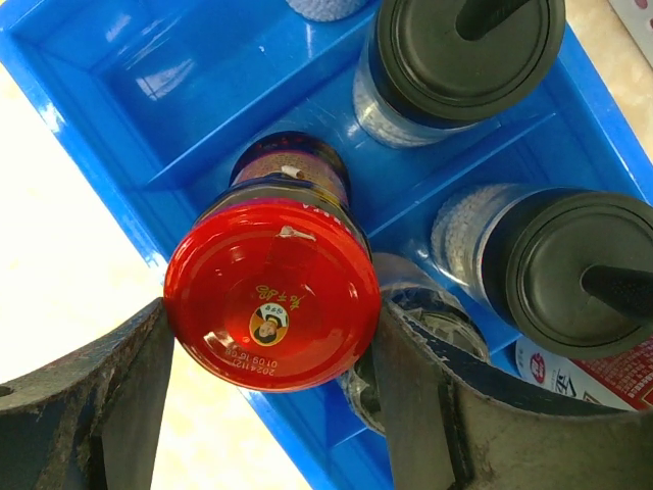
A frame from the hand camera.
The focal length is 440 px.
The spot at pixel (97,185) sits 18.6 centimetres from the camera.
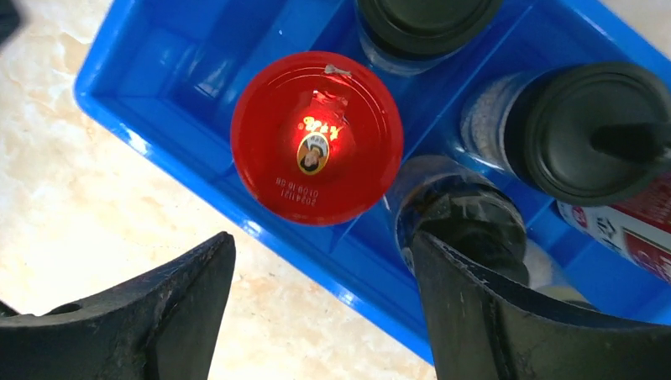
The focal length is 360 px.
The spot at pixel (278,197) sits 14.1 centimetres from the camera.
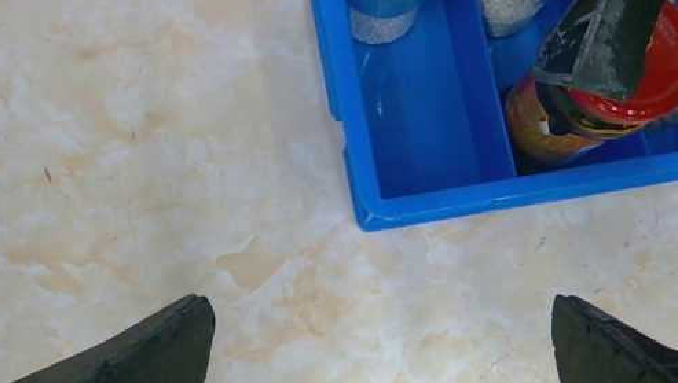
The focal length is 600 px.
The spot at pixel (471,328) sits 37.3 centimetres from the camera.
